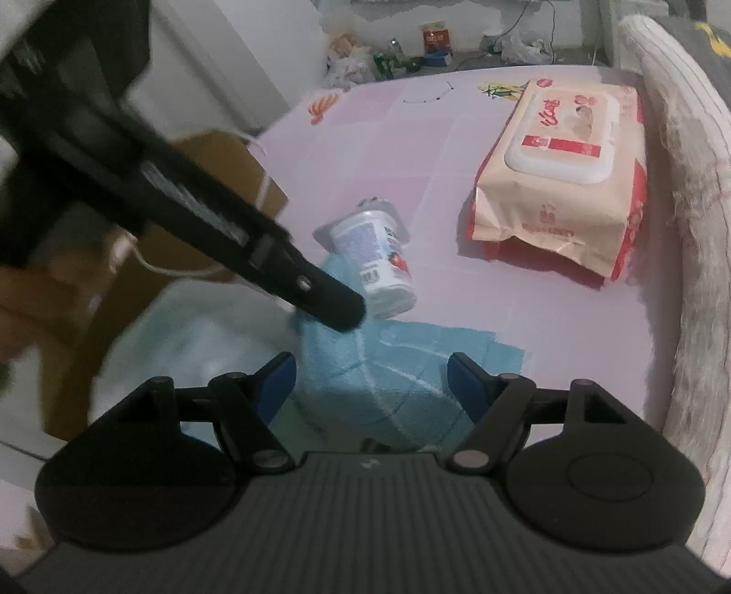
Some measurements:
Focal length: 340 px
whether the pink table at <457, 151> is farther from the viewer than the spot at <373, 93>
no
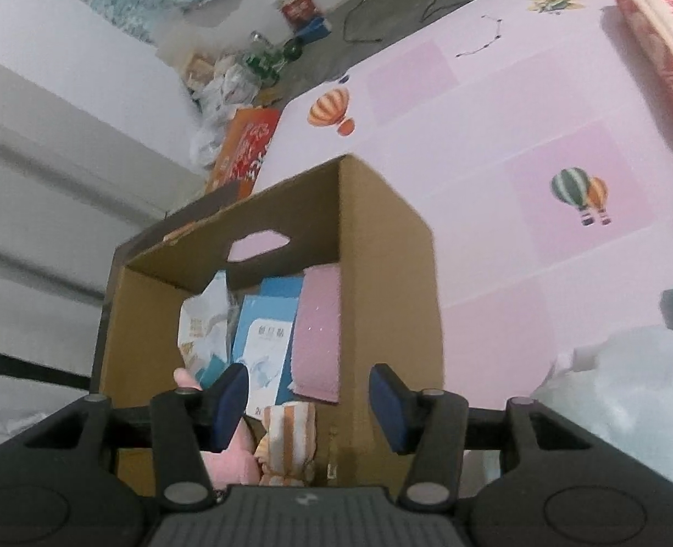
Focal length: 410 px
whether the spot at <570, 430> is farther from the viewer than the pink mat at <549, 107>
no
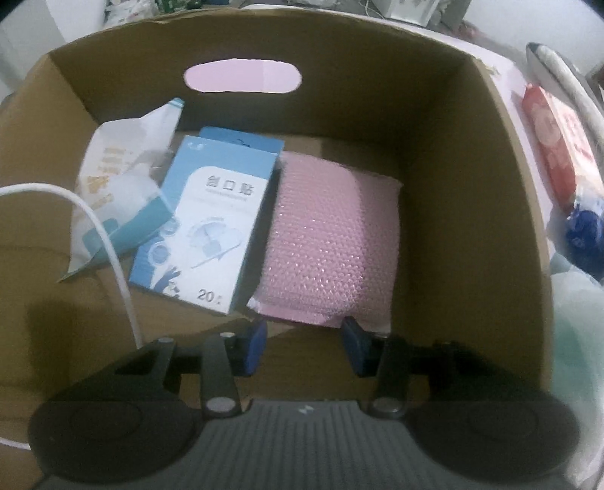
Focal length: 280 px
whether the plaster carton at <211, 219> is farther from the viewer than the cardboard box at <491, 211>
yes
